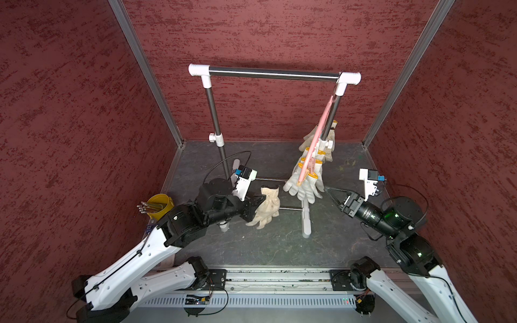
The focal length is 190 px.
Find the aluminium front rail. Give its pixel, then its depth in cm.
(268, 280), 76.6 cm
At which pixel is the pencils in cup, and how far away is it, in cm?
(144, 207), 75.4 cm
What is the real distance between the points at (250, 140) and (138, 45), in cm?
71.6
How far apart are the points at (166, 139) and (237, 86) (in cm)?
51.1
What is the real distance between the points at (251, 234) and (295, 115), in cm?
67.1
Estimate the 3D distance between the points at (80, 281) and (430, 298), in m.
0.757
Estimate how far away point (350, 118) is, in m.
1.122
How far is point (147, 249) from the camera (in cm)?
41.0
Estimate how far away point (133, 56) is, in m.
0.833
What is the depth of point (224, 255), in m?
0.817
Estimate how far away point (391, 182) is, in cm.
103.8
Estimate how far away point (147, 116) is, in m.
0.935
